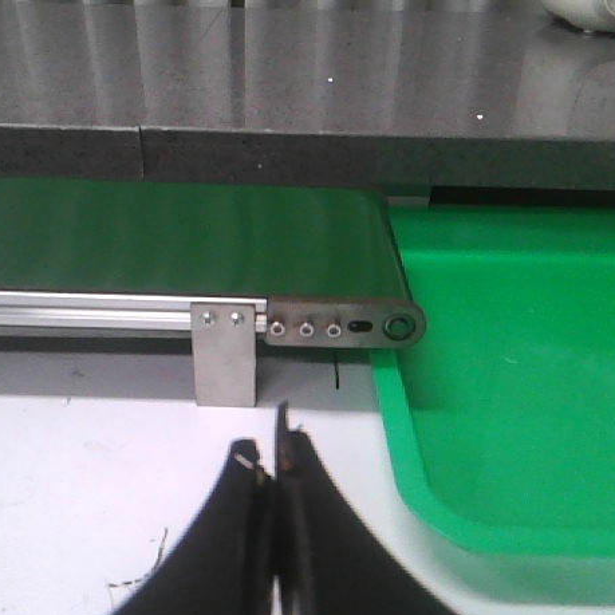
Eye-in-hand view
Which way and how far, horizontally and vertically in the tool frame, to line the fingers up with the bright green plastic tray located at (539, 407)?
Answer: Move the gripper 15.1 cm to the right and 11.2 cm down.
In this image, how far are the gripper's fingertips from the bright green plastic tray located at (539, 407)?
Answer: Estimated at 29.8 cm.
